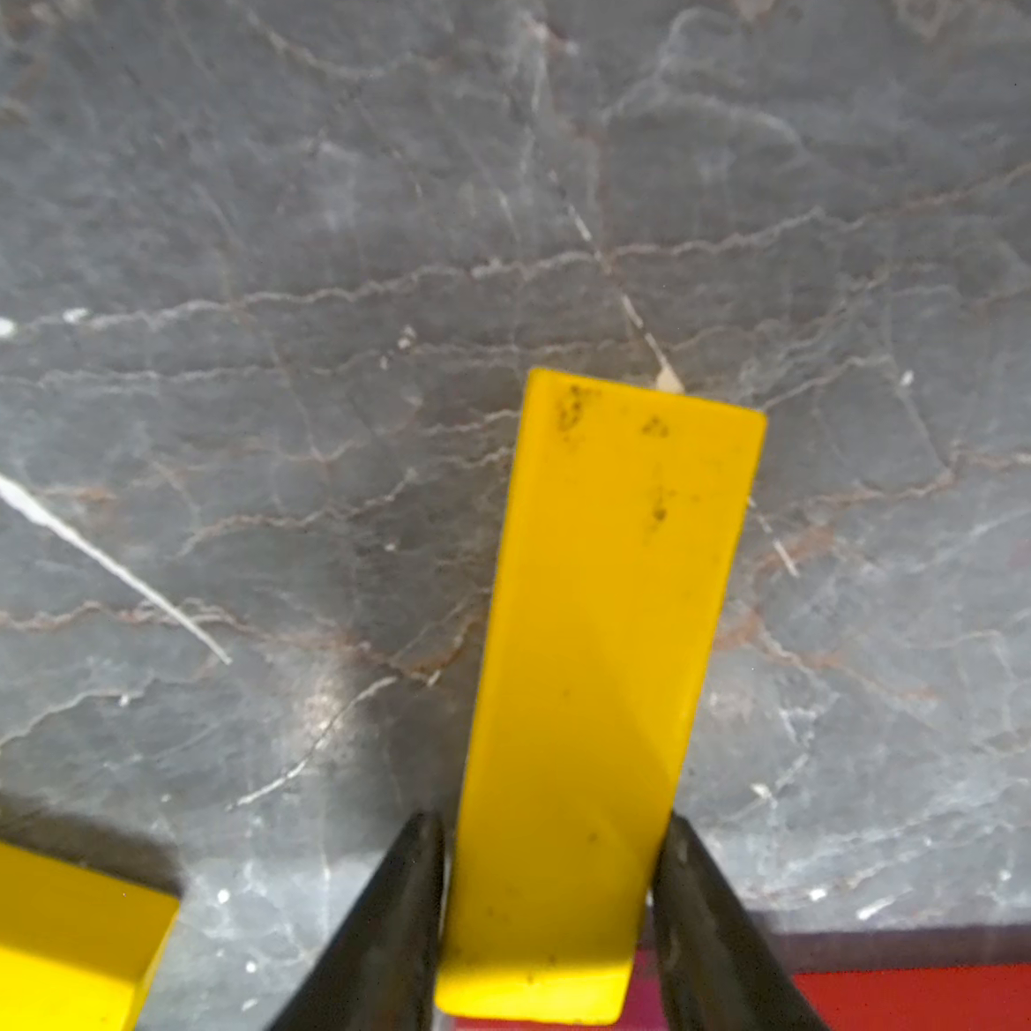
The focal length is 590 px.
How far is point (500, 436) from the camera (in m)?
0.084
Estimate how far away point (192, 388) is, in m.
0.079
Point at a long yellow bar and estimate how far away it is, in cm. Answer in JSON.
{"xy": [630, 477], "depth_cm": 7.0}
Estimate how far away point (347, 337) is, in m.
0.079
